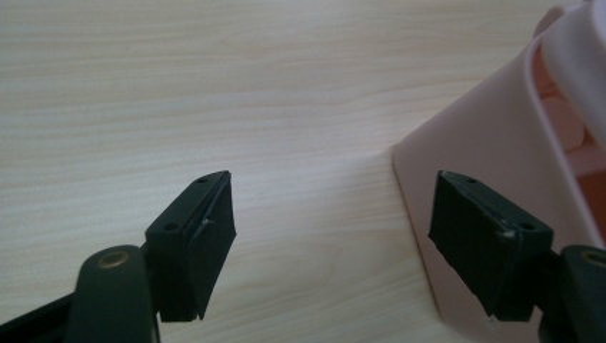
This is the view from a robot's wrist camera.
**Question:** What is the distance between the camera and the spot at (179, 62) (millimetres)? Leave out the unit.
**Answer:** 223

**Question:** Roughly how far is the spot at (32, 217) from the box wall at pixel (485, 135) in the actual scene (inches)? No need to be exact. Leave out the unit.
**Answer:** 10

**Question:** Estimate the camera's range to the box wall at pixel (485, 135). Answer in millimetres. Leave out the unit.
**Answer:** 152

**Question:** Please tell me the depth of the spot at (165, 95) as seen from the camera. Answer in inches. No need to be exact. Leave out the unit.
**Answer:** 8

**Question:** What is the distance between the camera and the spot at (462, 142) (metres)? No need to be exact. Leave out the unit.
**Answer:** 0.17

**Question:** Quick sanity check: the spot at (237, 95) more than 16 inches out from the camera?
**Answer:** no

